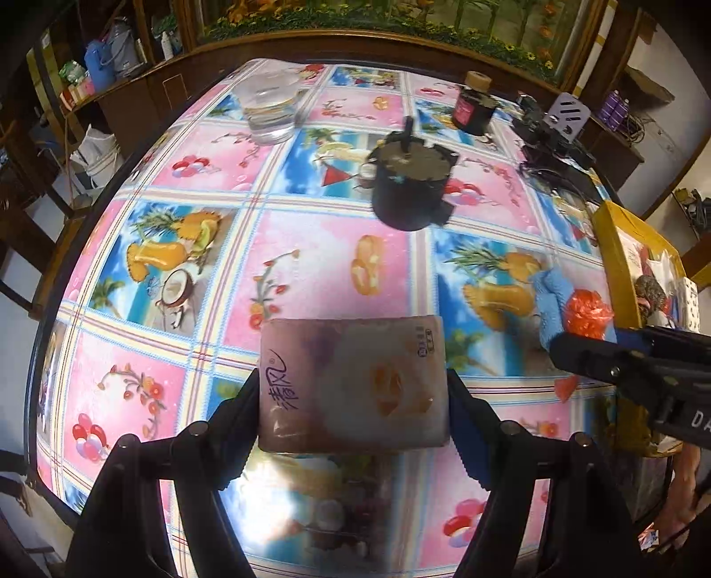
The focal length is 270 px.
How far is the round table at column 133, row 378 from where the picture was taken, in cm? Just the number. 15.1
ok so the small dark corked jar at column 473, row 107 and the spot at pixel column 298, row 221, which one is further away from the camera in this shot small dark corked jar at column 473, row 107
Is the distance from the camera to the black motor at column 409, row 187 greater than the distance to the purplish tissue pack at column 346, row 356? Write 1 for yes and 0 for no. 1
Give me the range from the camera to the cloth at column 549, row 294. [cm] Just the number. 11.8
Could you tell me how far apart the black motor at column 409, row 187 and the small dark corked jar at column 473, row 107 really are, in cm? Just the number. 24.0
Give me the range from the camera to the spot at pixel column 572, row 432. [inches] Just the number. 6.1
